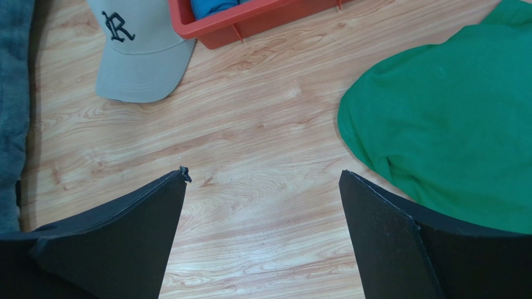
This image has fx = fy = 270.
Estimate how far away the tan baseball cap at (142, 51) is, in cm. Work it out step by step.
Physical size ≈ 15.0 cm
Opposite edges: (103, 51), (193, 51)
Apparent size = 193 - 103 = 90 px
Depth = focal length · physical size / apparent size = 270 · 15.0 / 90 = 45.0 cm
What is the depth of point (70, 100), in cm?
47.5
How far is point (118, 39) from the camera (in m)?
0.398
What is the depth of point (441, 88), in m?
0.289
